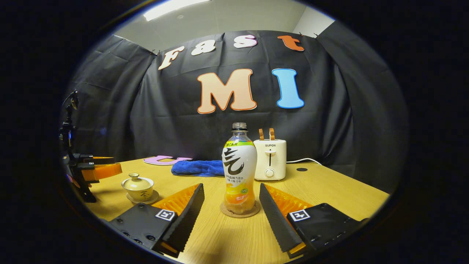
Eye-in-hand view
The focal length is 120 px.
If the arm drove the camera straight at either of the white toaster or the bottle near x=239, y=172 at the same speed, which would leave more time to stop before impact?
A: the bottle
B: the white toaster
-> B: the white toaster
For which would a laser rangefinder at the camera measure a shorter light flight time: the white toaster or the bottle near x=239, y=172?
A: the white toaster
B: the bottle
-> B: the bottle
